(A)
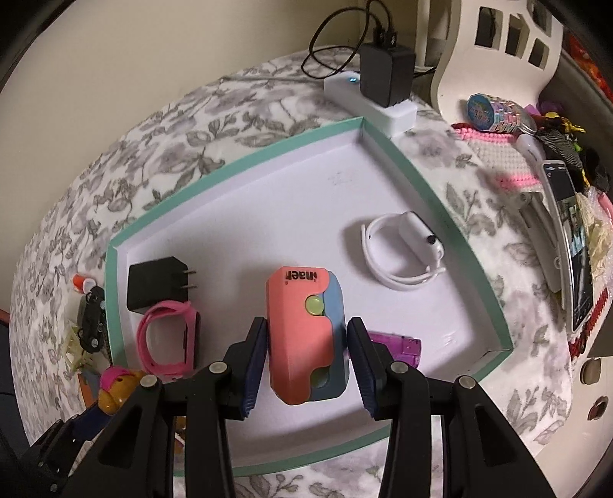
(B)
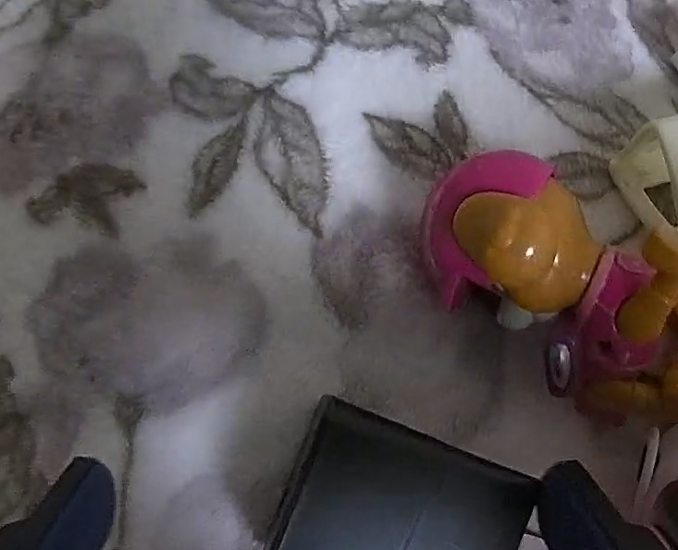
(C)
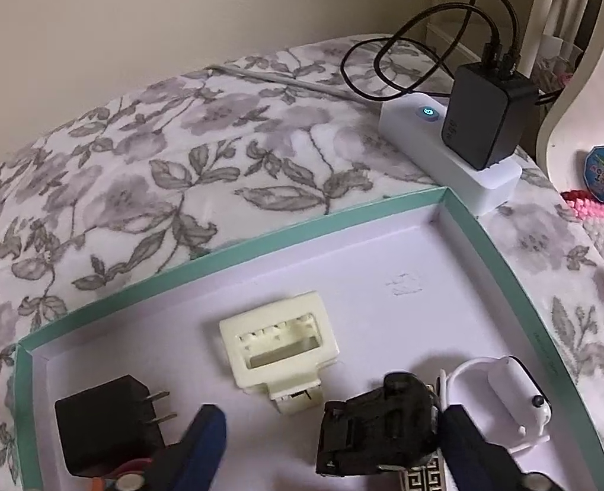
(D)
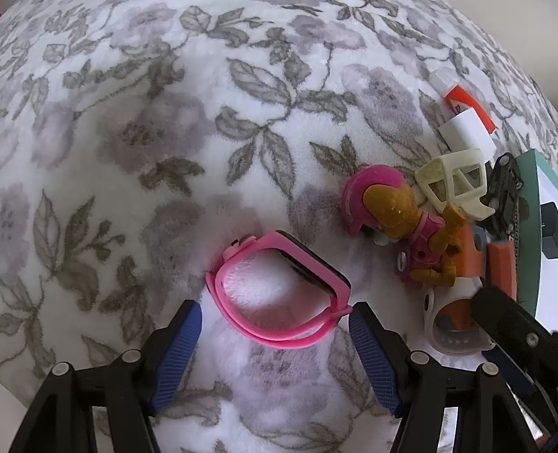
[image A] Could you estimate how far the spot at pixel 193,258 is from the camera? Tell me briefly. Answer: About 191 millimeters.
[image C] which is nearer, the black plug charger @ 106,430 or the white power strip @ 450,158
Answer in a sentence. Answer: That would be the black plug charger.
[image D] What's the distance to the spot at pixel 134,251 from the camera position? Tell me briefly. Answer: 122 millimeters.
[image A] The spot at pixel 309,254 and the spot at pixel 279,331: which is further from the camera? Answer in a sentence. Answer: That would be the spot at pixel 309,254.
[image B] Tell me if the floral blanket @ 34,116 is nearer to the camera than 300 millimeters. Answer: yes
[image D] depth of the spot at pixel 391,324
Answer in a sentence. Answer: I'd say 138 millimeters.
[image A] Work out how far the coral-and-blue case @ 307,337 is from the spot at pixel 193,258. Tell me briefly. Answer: Estimated: 136 millimeters.
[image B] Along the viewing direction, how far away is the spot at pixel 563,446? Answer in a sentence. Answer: That's 135 millimeters.
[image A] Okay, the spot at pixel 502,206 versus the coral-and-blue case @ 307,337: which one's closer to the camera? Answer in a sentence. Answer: That would be the coral-and-blue case @ 307,337.
